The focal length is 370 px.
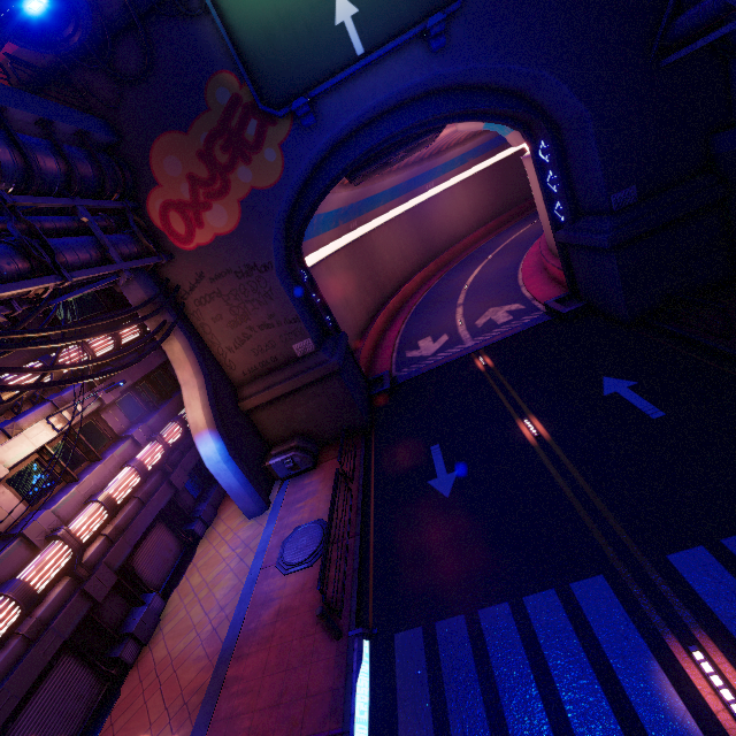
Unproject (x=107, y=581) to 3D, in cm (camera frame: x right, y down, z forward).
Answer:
(-834, 683, 1178)

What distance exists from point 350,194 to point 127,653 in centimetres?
2778

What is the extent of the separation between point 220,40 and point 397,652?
1931 centimetres

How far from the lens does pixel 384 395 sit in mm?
20641

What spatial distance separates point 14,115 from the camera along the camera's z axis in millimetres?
10047

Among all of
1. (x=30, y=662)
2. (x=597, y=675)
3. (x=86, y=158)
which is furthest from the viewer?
(x=86, y=158)

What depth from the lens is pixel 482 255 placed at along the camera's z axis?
4025 cm

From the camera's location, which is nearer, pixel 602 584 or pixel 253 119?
pixel 602 584

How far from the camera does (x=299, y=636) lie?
9859 mm

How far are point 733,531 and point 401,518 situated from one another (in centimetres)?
804

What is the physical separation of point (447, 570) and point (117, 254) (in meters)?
14.2

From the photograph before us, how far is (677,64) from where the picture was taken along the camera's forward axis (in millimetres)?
12719

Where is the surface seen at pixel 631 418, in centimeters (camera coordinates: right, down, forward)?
(820, 155, 1143)

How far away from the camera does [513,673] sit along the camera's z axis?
725cm

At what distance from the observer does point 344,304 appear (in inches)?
1074

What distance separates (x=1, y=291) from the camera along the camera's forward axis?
27.4 ft

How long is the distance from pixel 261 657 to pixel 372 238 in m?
32.7

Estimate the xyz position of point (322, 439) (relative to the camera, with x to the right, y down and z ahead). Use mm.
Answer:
(-2262, 3580, 18328)

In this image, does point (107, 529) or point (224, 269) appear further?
point (224, 269)

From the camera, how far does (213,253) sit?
15.4m

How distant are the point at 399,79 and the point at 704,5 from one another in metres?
8.86

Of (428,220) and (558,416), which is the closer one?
(558,416)

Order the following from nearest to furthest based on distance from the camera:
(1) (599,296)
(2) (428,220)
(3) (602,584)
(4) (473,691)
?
(4) (473,691) < (3) (602,584) < (1) (599,296) < (2) (428,220)
